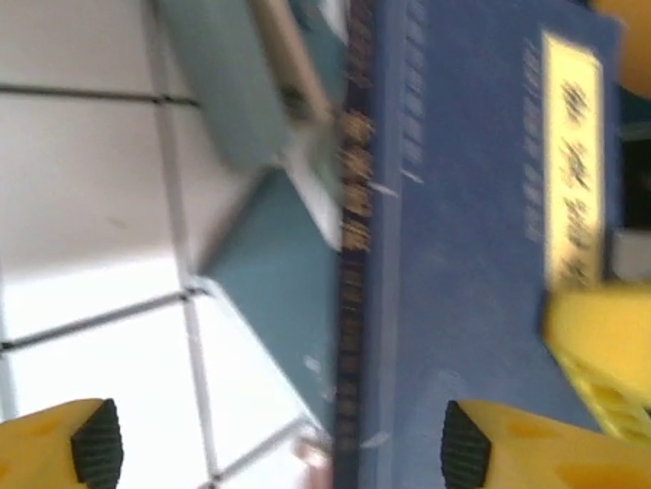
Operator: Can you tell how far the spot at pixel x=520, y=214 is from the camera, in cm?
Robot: 15.9 centimeters
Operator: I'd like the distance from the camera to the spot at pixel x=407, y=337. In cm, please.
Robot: 12.2 centimeters
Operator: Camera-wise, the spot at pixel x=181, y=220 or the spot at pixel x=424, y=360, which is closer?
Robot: The spot at pixel x=424, y=360
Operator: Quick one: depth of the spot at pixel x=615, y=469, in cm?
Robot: 7.6 centimeters
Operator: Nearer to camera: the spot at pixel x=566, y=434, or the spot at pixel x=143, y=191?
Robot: The spot at pixel x=566, y=434
